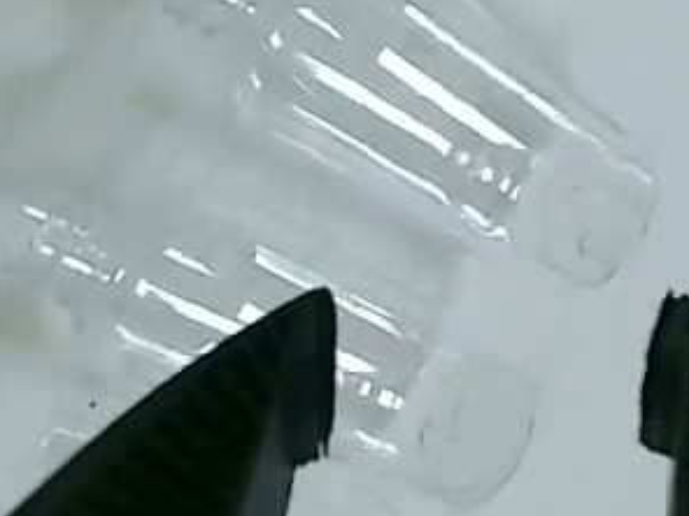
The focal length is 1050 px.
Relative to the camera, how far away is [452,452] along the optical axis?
272 mm

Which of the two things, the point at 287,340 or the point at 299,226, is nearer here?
the point at 287,340

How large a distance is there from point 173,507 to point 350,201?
143 mm

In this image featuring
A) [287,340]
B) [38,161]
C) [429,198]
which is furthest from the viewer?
[429,198]

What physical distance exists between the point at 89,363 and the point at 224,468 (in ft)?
0.38

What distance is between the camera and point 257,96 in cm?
22.0

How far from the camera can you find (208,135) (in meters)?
0.22

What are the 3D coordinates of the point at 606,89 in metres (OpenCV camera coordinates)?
(0.068, -0.044, 0.268)

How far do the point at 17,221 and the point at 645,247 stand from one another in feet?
0.56

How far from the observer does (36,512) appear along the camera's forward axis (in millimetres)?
99

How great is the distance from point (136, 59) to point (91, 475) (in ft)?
0.39

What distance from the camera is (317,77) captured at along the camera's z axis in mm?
226

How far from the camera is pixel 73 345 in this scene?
8.42 inches

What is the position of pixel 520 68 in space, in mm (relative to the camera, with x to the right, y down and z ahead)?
(43, -46, 252)

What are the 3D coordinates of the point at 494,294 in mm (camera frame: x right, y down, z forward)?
(38, 9, 266)

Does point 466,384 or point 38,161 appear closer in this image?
point 38,161

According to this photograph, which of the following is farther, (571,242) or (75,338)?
(571,242)

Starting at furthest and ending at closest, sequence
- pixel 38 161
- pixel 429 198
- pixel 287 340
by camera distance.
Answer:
pixel 429 198, pixel 38 161, pixel 287 340

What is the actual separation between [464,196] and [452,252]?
14 millimetres

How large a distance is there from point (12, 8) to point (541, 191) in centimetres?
13.4

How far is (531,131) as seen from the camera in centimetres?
25.9

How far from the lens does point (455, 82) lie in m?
0.24

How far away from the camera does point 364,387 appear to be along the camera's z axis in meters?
0.25
